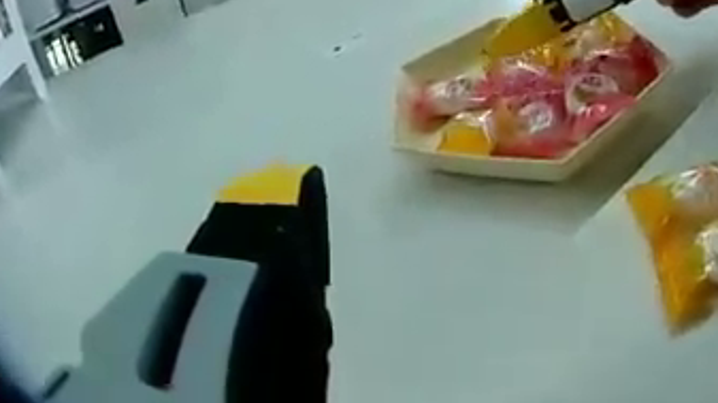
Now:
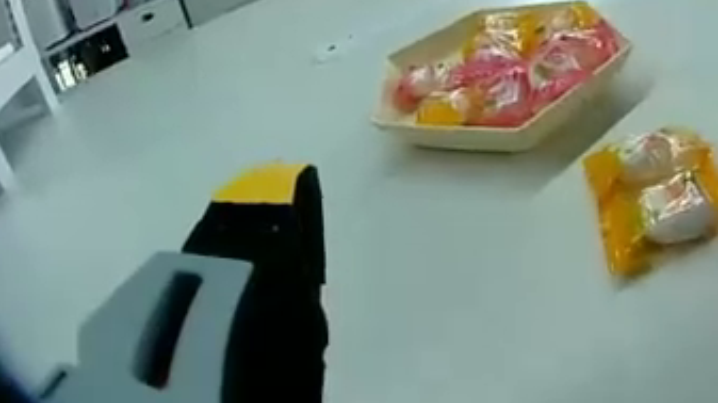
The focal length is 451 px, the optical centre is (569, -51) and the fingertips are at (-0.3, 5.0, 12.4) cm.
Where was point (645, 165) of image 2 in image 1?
[698, 201]
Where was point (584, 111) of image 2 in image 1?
[625, 139]
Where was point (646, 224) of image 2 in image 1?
[708, 268]
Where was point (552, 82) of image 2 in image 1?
[592, 107]
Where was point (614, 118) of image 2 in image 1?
[655, 144]
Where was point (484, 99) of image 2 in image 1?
[515, 122]
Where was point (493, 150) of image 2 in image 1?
[526, 179]
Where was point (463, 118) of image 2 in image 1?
[492, 144]
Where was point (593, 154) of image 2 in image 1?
[638, 186]
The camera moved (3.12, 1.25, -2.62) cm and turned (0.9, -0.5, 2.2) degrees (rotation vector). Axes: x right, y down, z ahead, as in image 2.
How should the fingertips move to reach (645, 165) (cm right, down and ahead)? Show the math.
In image 1: (698, 201)
Lens distortion: too large to triangulate
Depth ~ 21.2 cm
Right of the camera ~ 3.9 cm
Down from the camera ~ 11.2 cm
Offset = (right, down, depth) - fingertips = (3.9, 11.2, 21.2) - (-0.3, 5.0, 12.4) = (4.2, 6.2, 8.8) cm
If I closed now, would that point be between the fingertips? no
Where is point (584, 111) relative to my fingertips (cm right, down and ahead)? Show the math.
In image 1: (625, 139)
Lens distortion: small
Without the rotation = (625, 139) rotated by (-0.9, 0.5, -2.2) degrees = (637, 145)
Parallax in x = 637 - 584 = 53 px
Pixels from centre = 637 - 569 = 68 px
Depth = (focal length * move right - pixels from centre * move ahead) / parallax = (451 * 3.12 - 68 * (-2.62)) / 53 = (1407.12 - (-178.16)) / 53 = 1585.28 / 53 = 29.9 cm
Right of the camera ~ 1.1 cm
Down from the camera ~ 11.3 cm
Offset = (right, down, depth) - fingertips = (1.1, 11.3, 29.9) - (-0.3, 5.0, 12.4) = (1.4, 6.3, 17.5) cm
If I closed now, would that point be between the fingertips? no
